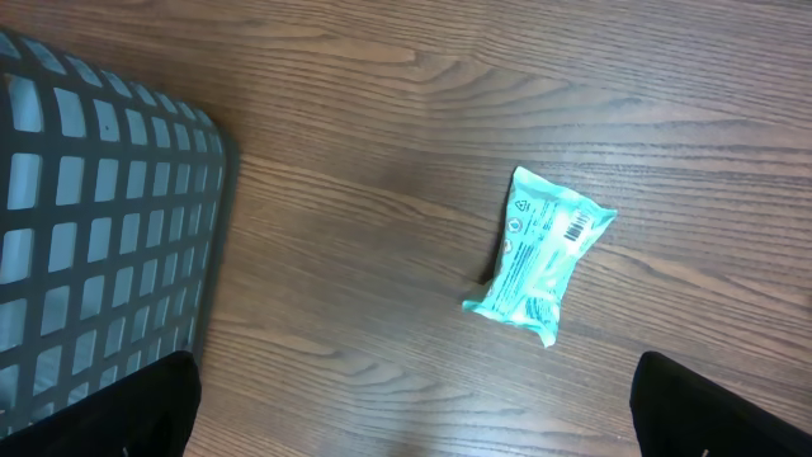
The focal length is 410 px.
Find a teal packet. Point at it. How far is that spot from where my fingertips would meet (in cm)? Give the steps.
Where the fingertips would meet: at (403, 376), depth ≈ 9.5 cm
Teal packet: at (539, 254), depth ≈ 32.8 cm
Forward = object depth − fingertip depth = 32.8 − 9.5 = 23.3 cm
Right of the fingertips ≈ 10.6 cm
Down from the fingertips ≈ -1.4 cm
Distance = √(forward² + right² + down²) = √(23.3² + 10.6² + (-1.4)²) = 25.6 cm
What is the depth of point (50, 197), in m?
0.199
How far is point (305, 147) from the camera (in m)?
0.384
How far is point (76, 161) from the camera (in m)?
0.209
